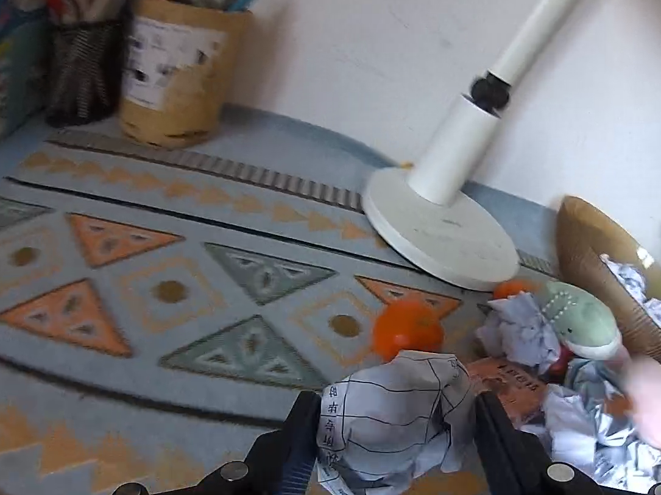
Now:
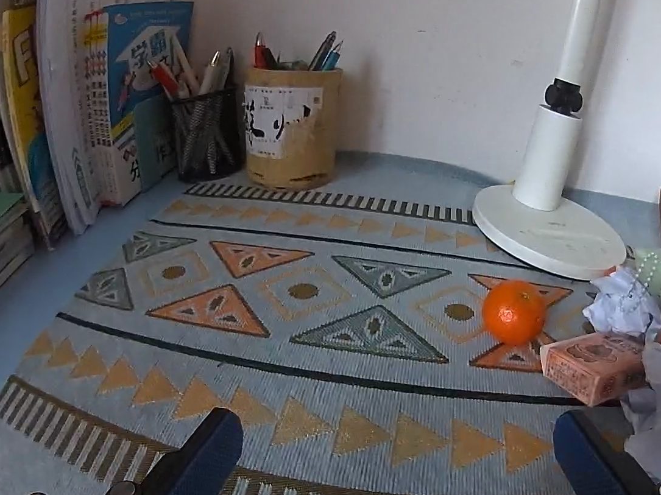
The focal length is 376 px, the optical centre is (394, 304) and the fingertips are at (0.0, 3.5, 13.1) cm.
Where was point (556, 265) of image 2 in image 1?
[446, 271]
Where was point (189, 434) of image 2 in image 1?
out of view
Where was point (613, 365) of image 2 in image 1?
[513, 405]
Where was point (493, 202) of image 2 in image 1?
[387, 191]
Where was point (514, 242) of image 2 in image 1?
[405, 240]
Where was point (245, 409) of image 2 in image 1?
[117, 463]
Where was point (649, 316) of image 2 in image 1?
[548, 351]
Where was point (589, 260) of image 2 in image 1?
[480, 269]
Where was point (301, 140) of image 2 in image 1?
[188, 91]
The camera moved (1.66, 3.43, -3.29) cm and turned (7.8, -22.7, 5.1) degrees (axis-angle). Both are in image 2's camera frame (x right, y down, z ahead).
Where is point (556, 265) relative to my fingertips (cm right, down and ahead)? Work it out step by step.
Same point in image 1: (446, 271)
Lens distortion: too large to triangulate
Estimated depth ≈ 27.1 cm
Right of the camera ≈ 12.5 cm
Down from the camera ≈ -3.1 cm
Offset = (right, down, depth) − fingertips = (12.5, -3.1, 27.1) − (0.0, 3.5, 13.1) = (12.5, -6.6, 14.0) cm
Between the fingers? no
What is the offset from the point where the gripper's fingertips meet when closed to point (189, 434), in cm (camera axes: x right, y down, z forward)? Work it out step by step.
Same point in image 1: out of view, so can't triangulate
Estimated depth ≈ 14.5 cm
Right of the camera ≈ -9.3 cm
Down from the camera ≈ 5.9 cm
Offset = (right, down, depth) − fingertips = (-9.3, 5.9, 14.5) − (0.0, 3.5, 13.1) = (-9.3, 2.4, 1.4) cm
Between the fingers? no
